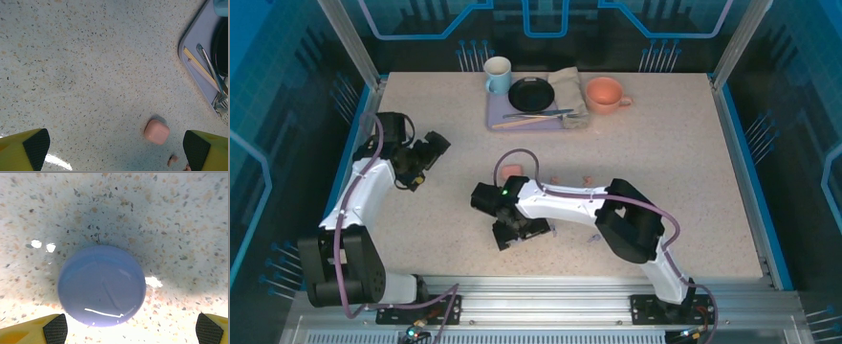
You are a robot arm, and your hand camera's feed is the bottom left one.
### Do you know how wide the closed lilac charging case @ [101, 286] is (mm)? Use a full sentence.
The real width of the closed lilac charging case @ [101, 286] is roughly 49 mm.

### How far into the scene is the closed lilac charging case @ [101, 286], counting from the camera (mm)? Use a full sentence.
The estimated depth of the closed lilac charging case @ [101, 286] from the camera is 84 mm.

